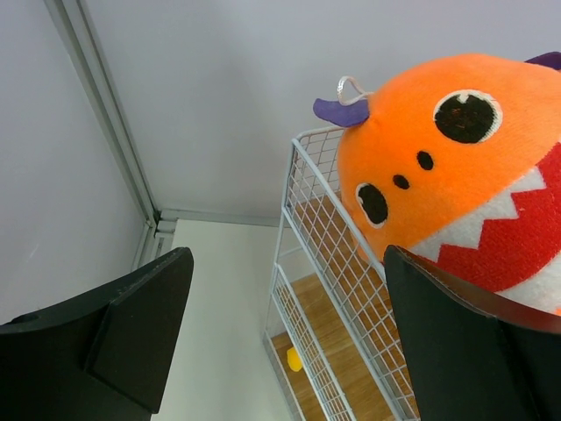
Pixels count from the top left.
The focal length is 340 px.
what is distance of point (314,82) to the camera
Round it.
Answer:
Point (314,82) sits about 49cm away.
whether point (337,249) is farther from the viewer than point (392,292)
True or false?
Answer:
true
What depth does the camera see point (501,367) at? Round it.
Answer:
It's roughly 7cm from the lens.
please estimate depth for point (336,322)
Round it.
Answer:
Around 39cm.
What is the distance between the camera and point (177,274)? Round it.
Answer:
Estimated at 13cm.
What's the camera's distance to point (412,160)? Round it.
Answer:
Somewhere near 14cm.
